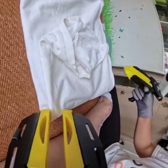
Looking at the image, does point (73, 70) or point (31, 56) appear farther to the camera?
point (73, 70)

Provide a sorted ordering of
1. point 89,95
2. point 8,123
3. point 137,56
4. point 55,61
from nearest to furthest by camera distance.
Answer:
point 8,123 → point 55,61 → point 89,95 → point 137,56

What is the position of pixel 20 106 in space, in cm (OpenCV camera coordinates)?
(-16.6, 5.3, 21.7)

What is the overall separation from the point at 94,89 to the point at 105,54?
0.661 feet

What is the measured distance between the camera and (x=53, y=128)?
305 mm

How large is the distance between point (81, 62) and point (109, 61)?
25.2 cm

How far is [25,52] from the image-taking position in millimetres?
230

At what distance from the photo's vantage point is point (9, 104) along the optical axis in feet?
0.627

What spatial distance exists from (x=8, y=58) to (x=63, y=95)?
0.194m

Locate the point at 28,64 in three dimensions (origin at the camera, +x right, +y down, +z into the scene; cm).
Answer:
(-14.5, -5.9, 24.1)

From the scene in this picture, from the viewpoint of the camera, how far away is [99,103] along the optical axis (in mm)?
559

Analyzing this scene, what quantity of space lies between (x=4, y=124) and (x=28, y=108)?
0.082 meters

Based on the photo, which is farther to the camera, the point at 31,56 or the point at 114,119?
the point at 114,119

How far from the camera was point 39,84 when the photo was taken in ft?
0.826

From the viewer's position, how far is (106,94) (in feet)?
1.947

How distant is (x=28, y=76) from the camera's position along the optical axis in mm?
239

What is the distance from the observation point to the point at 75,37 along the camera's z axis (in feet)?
1.153

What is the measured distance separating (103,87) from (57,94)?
11.36 inches

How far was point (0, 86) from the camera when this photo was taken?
0.176 meters

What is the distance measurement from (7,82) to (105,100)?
500mm

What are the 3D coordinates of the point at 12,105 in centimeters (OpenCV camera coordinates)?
(-18.1, 4.6, 19.7)

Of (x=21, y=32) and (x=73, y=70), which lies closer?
(x=21, y=32)

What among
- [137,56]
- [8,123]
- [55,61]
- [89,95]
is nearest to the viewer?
[8,123]
